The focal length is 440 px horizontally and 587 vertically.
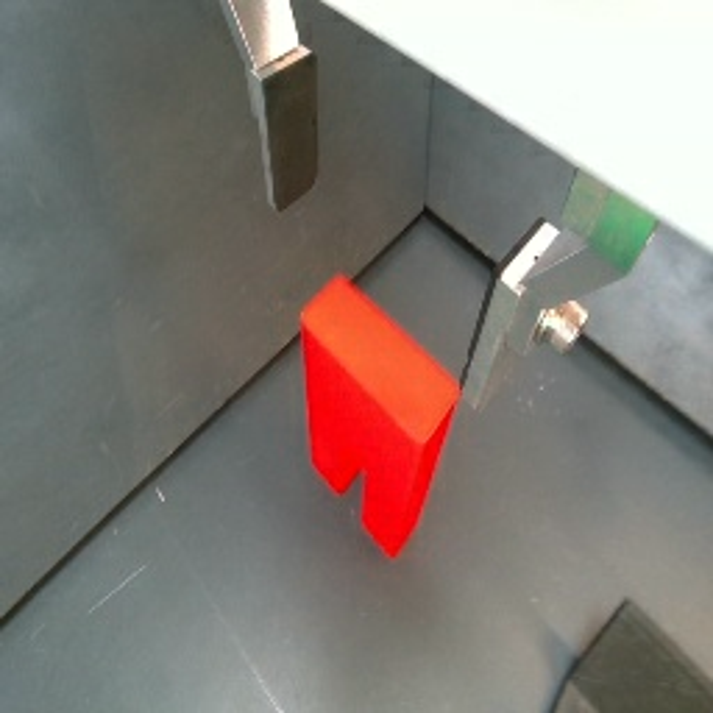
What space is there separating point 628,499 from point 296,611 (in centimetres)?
19.5

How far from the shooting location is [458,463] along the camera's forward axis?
0.850 ft

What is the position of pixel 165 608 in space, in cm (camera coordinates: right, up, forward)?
(-9.3, -9.5, 22.0)

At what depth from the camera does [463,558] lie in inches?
9.23

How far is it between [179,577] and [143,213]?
14.7 centimetres

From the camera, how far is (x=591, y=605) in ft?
0.739

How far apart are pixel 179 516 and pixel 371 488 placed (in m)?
0.112

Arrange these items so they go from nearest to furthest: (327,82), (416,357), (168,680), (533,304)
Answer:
(533,304) → (416,357) → (168,680) → (327,82)

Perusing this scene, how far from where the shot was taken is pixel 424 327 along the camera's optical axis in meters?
0.304

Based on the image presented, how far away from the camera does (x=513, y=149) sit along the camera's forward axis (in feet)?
1.008

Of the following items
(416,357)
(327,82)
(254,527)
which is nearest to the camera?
(416,357)

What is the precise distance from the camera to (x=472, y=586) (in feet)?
0.749

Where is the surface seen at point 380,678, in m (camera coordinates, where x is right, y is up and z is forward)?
(0.015, -0.115, 0.209)

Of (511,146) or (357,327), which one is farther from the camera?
(511,146)

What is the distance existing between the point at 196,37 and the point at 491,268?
22.9 cm

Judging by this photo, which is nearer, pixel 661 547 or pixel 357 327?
pixel 357 327

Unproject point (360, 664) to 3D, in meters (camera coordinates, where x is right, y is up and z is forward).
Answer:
(0.006, -0.111, 0.211)

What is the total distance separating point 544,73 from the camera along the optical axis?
0.226ft

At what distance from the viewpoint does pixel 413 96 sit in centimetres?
32.4

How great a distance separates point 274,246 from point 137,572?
0.522 feet

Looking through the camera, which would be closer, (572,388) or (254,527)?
(254,527)

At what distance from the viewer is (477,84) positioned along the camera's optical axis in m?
0.077

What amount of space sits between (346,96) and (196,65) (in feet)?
0.304
